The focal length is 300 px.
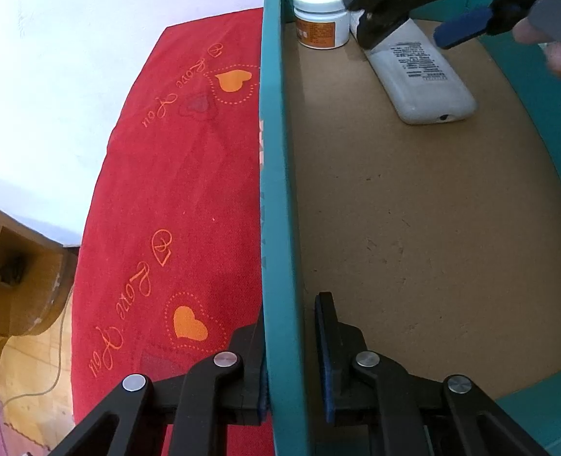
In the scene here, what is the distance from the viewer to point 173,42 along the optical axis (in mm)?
238

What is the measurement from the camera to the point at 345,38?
7.32 inches

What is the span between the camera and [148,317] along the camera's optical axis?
0.479 ft

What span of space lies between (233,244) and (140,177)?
86 millimetres

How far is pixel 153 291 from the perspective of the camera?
151 millimetres

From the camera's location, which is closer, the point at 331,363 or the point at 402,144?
the point at 331,363

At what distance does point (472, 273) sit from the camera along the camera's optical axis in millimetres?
121

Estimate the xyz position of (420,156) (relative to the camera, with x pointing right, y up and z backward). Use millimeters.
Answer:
(77, 40, -149)

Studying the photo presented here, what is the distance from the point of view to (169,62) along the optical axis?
0.737ft

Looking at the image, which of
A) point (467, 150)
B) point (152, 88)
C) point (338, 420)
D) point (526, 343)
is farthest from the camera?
point (152, 88)

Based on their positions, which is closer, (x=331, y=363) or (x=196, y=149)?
(x=331, y=363)

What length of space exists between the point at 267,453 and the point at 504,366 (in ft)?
0.39

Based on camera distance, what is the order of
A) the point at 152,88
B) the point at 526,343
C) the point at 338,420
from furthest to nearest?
the point at 152,88 → the point at 526,343 → the point at 338,420

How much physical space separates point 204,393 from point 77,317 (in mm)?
145

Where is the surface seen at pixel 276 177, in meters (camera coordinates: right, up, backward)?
(-0.002, 0.017, -0.099)

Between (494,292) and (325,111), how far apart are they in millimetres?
138

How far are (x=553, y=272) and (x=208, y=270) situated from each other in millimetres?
186

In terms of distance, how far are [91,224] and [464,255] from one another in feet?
0.73

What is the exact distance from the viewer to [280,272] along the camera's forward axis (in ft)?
0.29

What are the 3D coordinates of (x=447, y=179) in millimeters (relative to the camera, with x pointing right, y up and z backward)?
(89, 26, -141)

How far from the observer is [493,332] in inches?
4.22

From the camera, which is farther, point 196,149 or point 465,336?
point 196,149

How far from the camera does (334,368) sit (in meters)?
0.07
